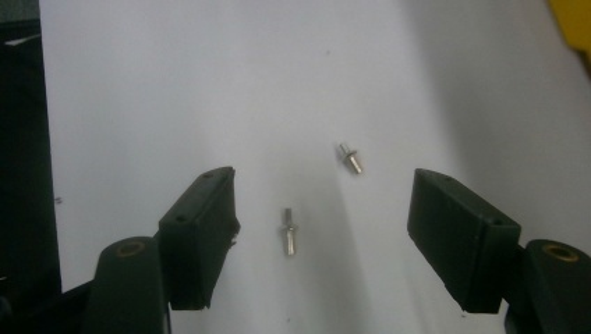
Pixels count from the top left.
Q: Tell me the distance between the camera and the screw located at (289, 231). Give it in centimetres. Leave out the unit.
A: 14
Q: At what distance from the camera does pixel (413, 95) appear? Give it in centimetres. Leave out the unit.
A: 16
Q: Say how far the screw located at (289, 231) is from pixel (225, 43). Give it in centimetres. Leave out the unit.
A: 10
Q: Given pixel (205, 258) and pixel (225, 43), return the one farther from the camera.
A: pixel (225, 43)
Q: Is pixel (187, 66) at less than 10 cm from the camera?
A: no
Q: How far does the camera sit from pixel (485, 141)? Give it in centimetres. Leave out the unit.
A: 16
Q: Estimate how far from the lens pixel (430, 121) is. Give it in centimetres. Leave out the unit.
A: 16
